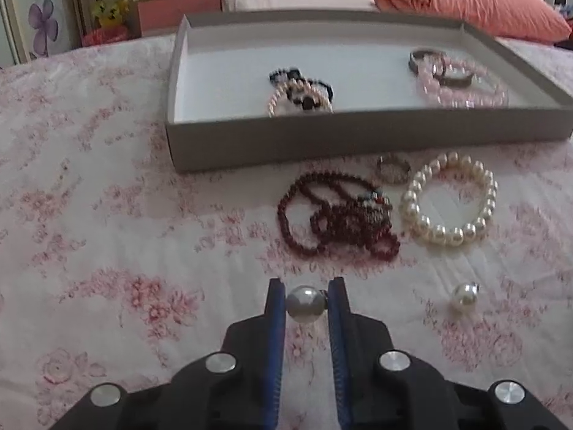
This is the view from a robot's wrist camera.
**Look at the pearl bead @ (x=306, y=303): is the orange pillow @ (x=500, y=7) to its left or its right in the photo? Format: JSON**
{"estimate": "right"}

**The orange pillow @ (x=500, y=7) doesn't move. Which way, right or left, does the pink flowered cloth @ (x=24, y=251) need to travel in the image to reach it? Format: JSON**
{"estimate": "right"}

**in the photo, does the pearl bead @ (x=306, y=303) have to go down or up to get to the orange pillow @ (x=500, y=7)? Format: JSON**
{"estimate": "up"}

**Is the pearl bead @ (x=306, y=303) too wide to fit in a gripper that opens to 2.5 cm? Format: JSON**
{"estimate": false}

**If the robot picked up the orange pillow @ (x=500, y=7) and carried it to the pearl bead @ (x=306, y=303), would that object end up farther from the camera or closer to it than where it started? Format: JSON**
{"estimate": "closer"}

